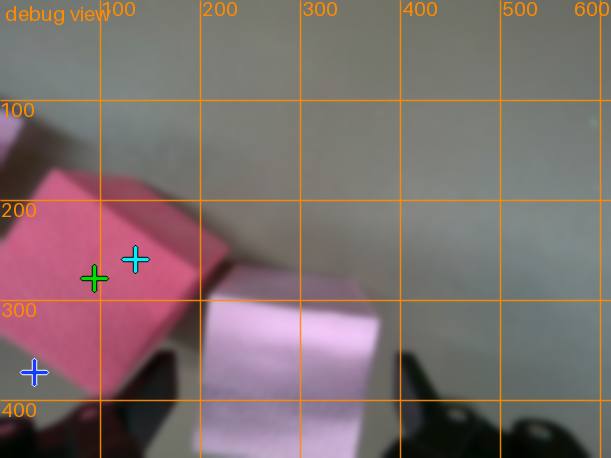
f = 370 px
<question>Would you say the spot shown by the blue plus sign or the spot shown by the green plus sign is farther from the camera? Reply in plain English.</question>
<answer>The spot shown by the blue plus sign lies farther out.</answer>
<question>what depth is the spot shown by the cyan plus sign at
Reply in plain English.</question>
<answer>126 mm.</answer>
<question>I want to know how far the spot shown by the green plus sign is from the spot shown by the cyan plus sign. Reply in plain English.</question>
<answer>~15 mm</answer>
